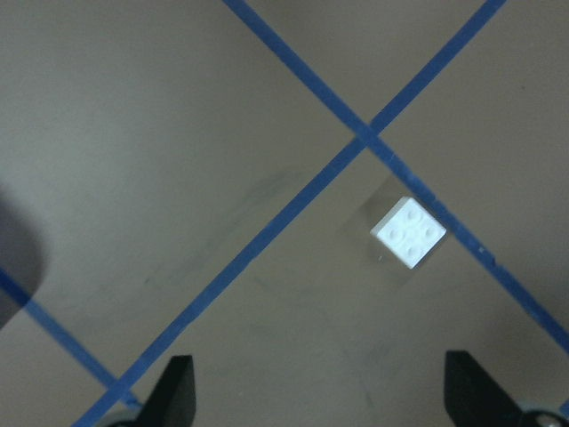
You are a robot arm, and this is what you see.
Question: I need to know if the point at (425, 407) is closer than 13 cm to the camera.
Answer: no

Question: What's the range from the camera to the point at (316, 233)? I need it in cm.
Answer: 28.0 cm

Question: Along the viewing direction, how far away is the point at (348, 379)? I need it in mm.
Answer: 286 mm

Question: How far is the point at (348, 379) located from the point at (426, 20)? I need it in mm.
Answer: 248 mm

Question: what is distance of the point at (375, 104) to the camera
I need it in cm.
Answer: 27.5 cm

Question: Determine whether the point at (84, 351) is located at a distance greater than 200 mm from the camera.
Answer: yes

